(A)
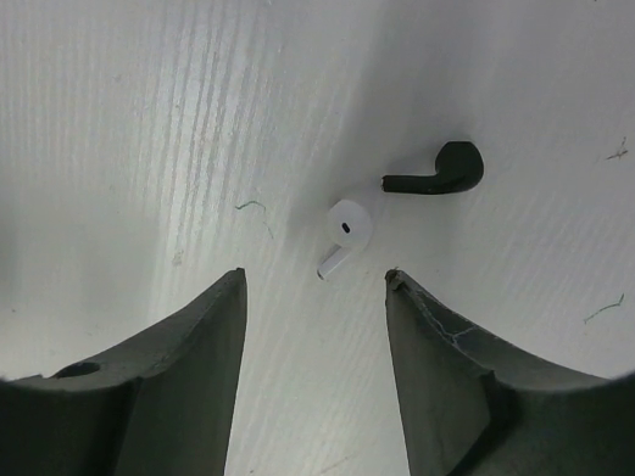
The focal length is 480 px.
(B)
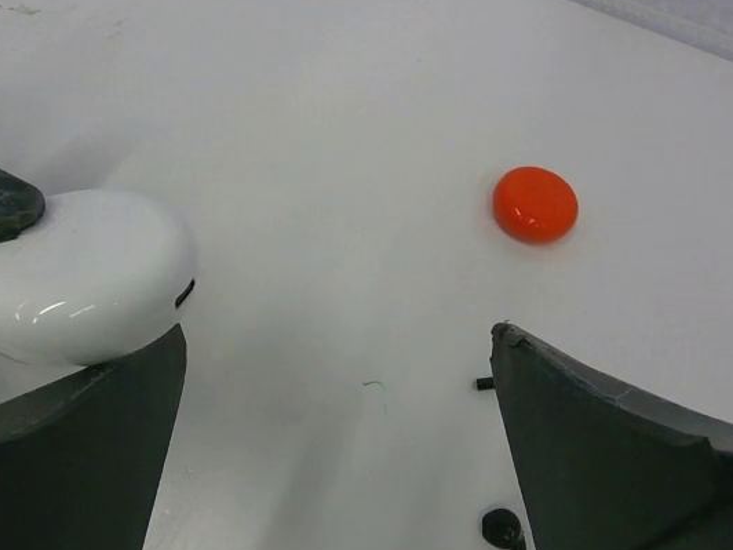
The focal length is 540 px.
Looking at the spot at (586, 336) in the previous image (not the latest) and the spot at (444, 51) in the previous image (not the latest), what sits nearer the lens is the spot at (444, 51) in the previous image (not the latest).
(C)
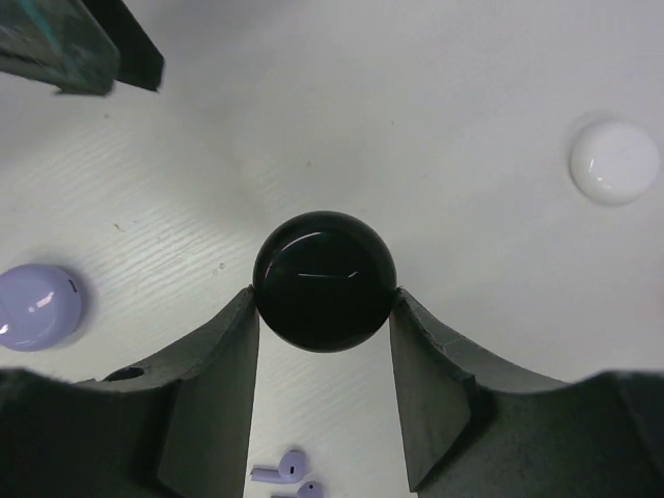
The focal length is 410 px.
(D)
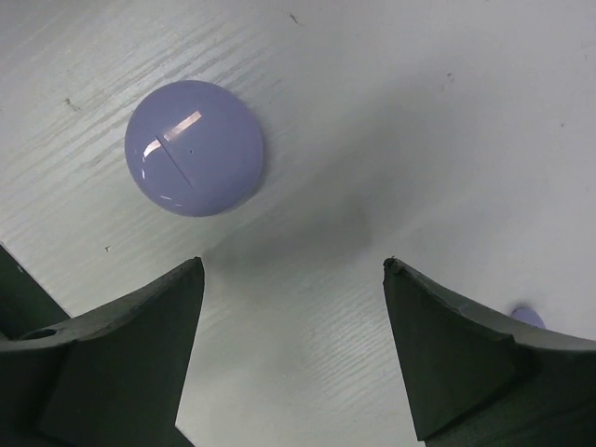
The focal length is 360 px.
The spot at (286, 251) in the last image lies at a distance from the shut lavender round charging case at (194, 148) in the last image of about 5.9 cm.
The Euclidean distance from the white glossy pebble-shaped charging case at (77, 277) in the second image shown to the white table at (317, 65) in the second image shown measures 30.6 cm.
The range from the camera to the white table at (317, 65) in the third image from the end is 37.1 cm.
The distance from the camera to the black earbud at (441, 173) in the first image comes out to 15.2 cm.
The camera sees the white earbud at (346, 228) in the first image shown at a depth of 16.7 cm.
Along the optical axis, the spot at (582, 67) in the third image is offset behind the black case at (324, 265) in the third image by 12.9 cm.
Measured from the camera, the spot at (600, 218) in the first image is 15.9 cm away.
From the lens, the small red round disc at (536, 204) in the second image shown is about 30.7 cm away.
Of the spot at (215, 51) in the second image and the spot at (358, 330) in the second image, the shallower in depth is the spot at (358, 330) in the second image.
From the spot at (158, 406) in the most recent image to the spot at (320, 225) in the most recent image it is 9.1 cm.
